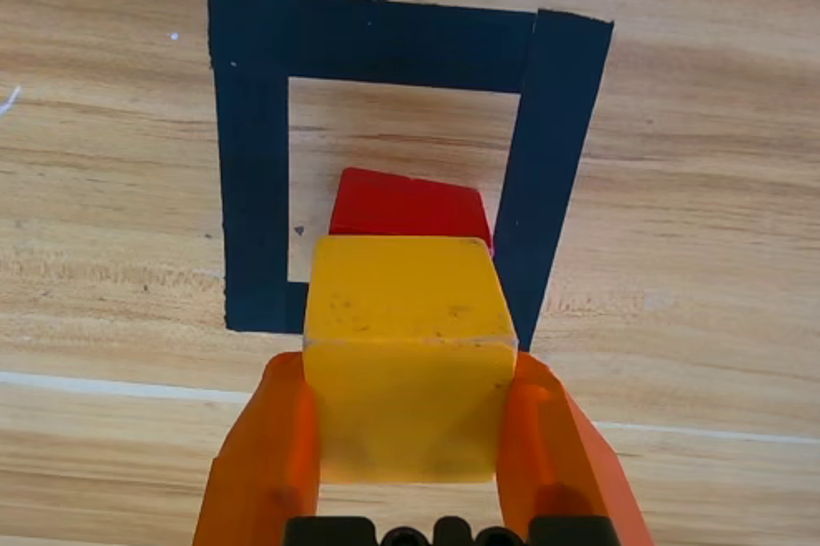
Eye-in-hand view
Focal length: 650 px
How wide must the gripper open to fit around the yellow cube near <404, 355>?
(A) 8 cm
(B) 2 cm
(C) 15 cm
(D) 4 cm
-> (D) 4 cm
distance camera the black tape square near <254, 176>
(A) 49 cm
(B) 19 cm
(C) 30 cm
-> (B) 19 cm
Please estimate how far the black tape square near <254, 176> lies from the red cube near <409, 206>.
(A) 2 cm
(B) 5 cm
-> (B) 5 cm
